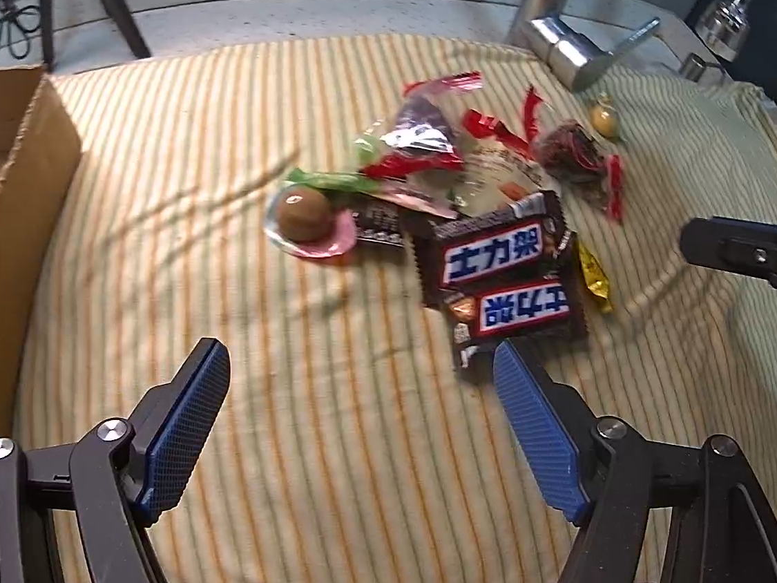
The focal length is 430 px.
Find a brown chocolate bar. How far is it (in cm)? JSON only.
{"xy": [521, 240], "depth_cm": 19.4}
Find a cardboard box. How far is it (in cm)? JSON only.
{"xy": [7, 139], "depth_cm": 19.9}
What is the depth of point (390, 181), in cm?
22.1
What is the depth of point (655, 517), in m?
0.146
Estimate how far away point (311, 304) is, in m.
0.190
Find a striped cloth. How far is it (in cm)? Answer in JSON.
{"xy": [364, 514], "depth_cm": 14.6}
